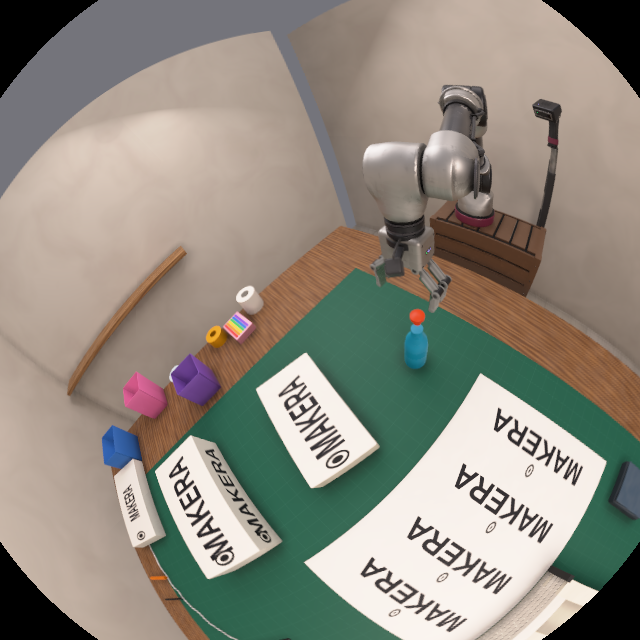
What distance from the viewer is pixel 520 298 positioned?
2.133 ft

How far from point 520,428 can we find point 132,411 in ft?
8.190

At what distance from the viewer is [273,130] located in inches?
50.57

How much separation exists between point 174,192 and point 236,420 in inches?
53.07

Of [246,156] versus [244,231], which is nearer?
[246,156]

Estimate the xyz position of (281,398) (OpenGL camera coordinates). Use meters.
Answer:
(-0.112, -0.228, -0.649)

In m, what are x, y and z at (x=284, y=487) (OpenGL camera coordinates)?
(-0.104, -0.492, -0.562)

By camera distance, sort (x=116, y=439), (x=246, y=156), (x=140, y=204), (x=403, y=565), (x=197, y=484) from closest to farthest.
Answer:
(x=403, y=565)
(x=197, y=484)
(x=116, y=439)
(x=140, y=204)
(x=246, y=156)

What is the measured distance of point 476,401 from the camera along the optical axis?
1.744 feet

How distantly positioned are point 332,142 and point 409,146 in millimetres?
2121

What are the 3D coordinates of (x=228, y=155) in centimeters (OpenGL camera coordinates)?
(-60.6, 108.9, -120.5)

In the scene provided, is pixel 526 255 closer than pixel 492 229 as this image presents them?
Yes

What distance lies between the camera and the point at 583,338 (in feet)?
1.489

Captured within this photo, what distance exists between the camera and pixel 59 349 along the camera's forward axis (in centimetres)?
88.6

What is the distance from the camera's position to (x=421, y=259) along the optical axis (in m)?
0.328

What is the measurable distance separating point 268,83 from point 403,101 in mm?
949

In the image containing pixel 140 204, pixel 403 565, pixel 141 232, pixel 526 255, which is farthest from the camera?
pixel 141 232

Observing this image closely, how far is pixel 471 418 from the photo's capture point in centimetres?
51.1

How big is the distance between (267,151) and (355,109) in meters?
0.791

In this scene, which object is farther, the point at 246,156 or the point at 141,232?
the point at 246,156

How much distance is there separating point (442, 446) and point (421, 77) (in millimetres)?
1862

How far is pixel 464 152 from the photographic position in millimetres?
183

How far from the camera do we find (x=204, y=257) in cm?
146.7
